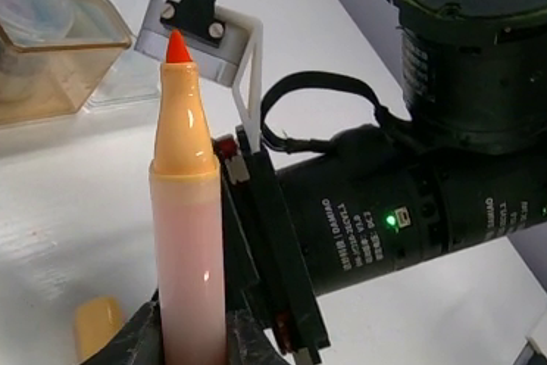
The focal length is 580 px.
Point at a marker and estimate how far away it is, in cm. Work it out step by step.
Pixel: (184, 167)
Edges: (158, 262), (222, 259)
Span in the image = √((222 - 158)² + (262 - 259)²) = 64 px
Actual span ≈ 1.3 cm
Depth = focal length × actual span / span in the image = 580 × 1.3 / 64 = 11.8 cm
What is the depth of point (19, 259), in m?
0.289
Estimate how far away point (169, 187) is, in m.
0.111
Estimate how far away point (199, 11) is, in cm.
21.2
